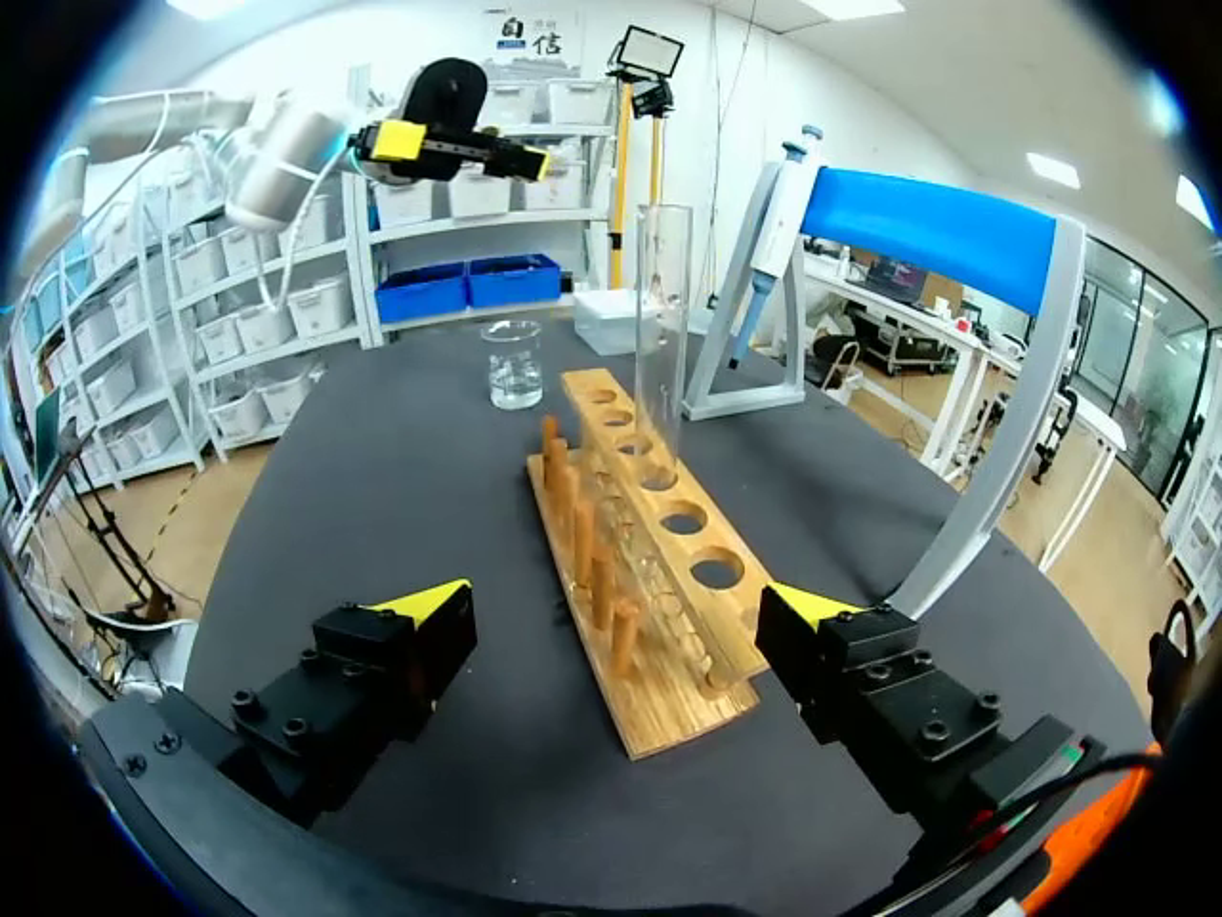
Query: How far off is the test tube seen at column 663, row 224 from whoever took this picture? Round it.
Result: 13 cm.
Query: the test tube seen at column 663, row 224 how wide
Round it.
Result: I'd put it at 2 cm.
